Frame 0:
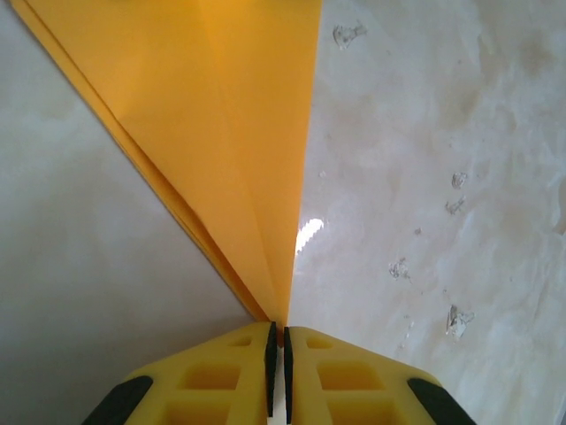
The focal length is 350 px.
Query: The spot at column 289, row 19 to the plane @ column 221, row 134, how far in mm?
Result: About 40 mm.
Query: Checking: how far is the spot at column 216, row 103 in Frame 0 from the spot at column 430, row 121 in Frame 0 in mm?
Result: About 83 mm.
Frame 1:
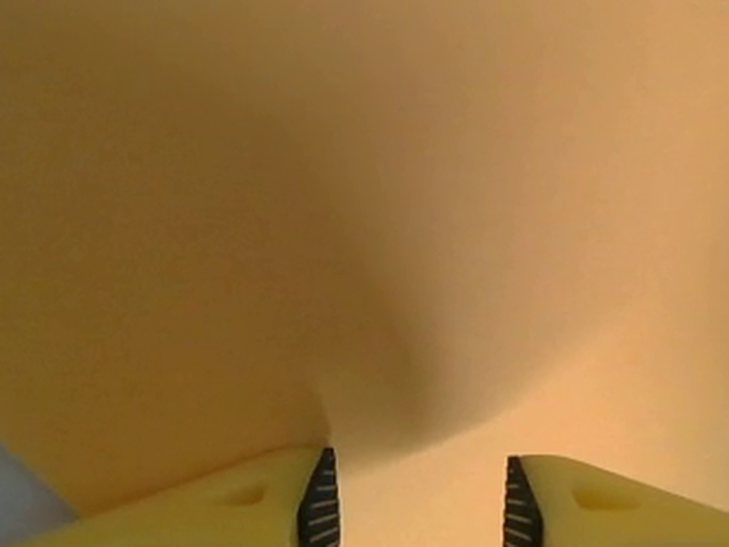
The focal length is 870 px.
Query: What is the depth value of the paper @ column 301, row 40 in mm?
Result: About 74 mm.
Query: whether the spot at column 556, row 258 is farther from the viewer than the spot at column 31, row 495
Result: Yes.
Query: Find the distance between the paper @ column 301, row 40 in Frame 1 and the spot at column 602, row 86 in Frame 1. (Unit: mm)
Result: About 38 mm.
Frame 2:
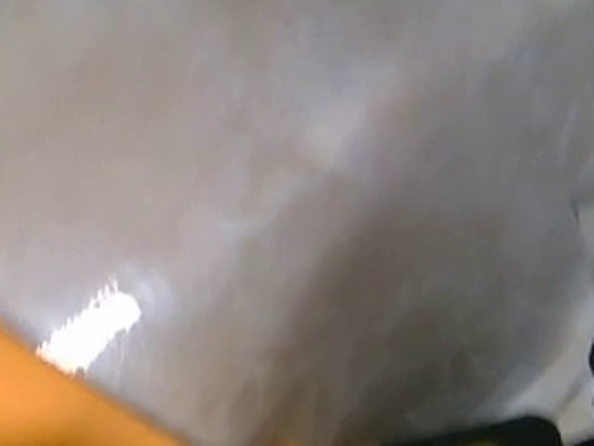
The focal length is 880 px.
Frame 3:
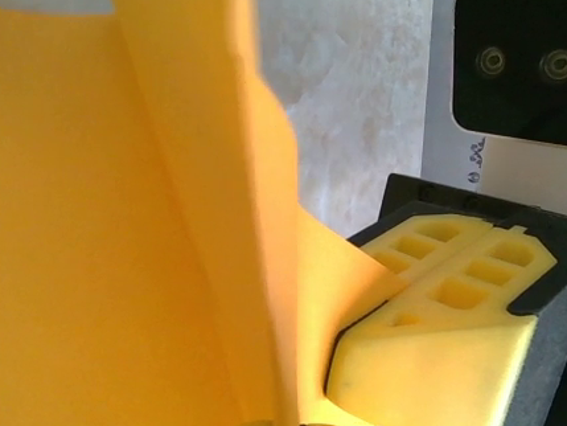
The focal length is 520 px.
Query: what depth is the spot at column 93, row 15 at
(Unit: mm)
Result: About 182 mm.
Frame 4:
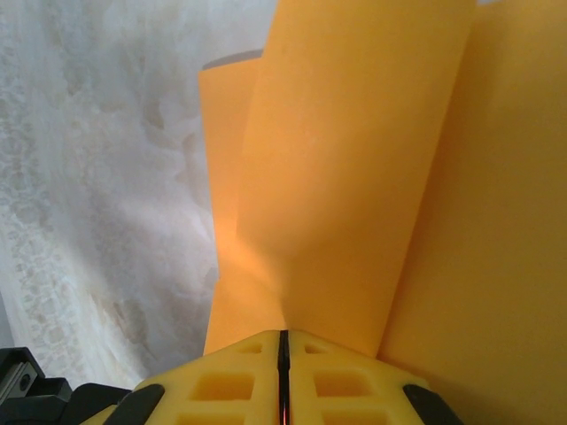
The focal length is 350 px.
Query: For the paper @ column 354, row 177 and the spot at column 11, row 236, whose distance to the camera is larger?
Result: The spot at column 11, row 236.
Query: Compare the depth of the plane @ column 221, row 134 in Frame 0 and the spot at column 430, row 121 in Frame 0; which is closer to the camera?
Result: The plane @ column 221, row 134 in Frame 0.
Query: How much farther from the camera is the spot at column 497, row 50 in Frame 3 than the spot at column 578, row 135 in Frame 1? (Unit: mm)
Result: 51 mm.
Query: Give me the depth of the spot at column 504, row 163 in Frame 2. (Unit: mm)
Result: About 223 mm.
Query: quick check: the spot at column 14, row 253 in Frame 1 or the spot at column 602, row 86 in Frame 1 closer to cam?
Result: The spot at column 14, row 253 in Frame 1.
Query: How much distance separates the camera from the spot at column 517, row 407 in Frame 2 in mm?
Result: About 253 mm.
